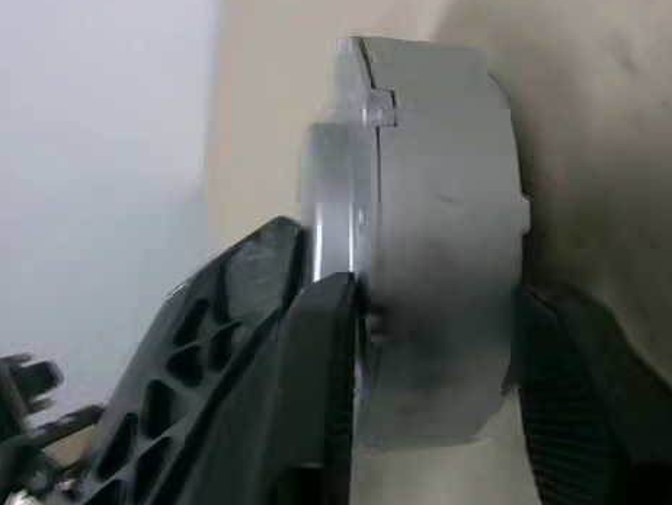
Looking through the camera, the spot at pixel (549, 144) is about 102mm away.
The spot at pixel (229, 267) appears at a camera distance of 114mm.
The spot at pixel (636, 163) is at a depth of 83mm.
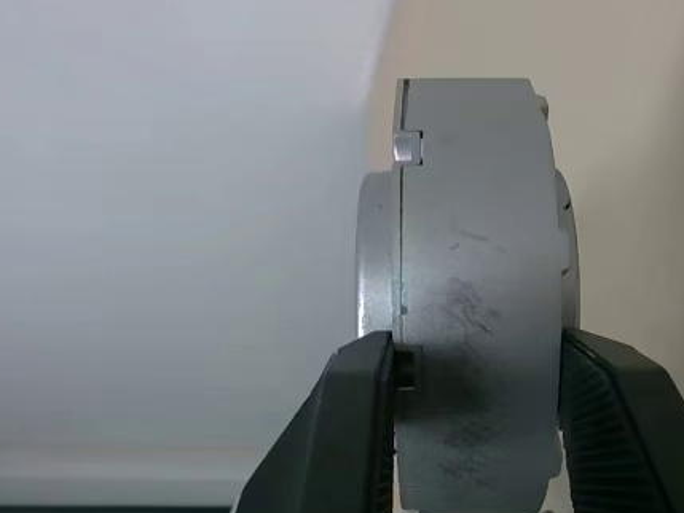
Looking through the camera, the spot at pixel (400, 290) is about 90mm away.
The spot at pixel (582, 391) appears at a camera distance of 78mm.
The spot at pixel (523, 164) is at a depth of 96mm.
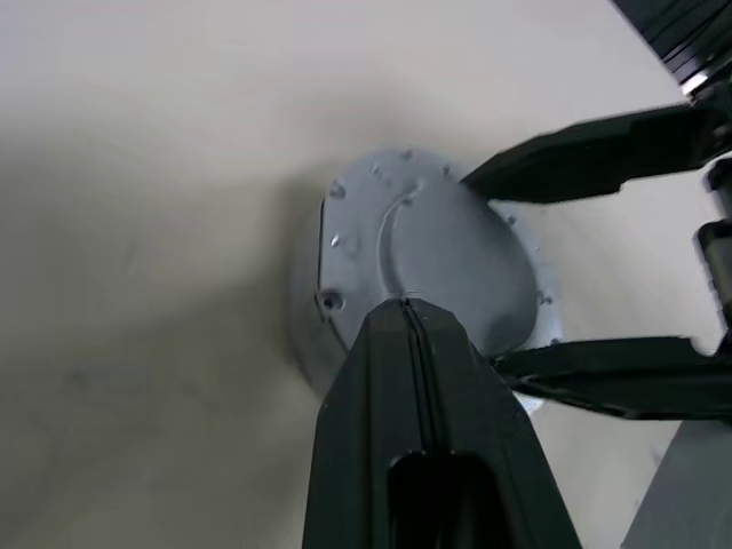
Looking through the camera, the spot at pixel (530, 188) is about 156mm away.
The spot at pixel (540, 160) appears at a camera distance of 146mm.
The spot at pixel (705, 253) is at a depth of 131mm.
